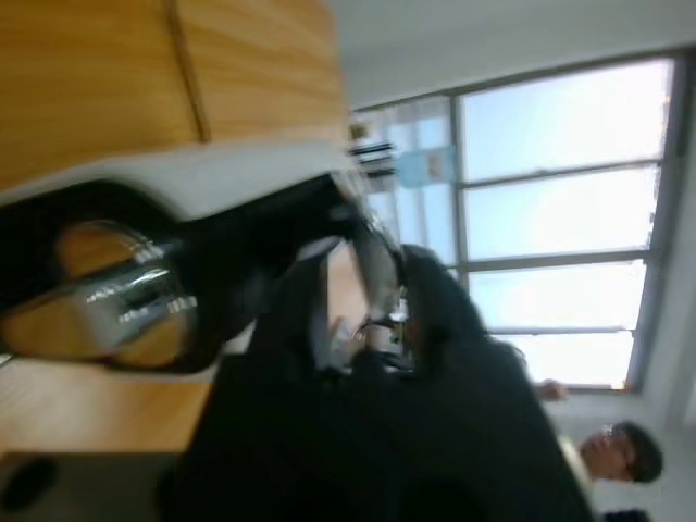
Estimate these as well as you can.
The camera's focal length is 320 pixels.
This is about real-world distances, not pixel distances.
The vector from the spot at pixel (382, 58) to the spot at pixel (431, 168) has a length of 0.8m.
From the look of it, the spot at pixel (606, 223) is 2.3m from the camera.
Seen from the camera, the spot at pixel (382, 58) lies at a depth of 2.1m.
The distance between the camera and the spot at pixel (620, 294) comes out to 2.5m.
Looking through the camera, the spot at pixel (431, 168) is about 2.2m away.
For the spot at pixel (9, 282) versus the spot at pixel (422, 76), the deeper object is the spot at pixel (422, 76).
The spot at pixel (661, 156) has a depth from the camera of 2.0m.
